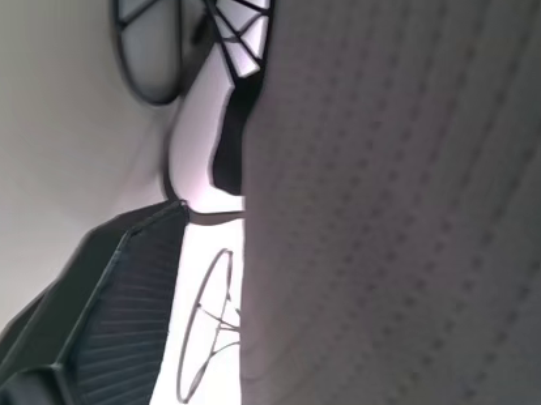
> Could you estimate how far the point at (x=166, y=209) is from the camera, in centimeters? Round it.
9 cm
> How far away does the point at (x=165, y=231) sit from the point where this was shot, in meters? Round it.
0.09 m
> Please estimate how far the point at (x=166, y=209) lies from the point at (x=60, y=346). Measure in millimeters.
35 mm
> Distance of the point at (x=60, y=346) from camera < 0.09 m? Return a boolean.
True
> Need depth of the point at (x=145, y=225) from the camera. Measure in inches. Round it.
3 in
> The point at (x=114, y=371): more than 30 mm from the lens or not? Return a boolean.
True
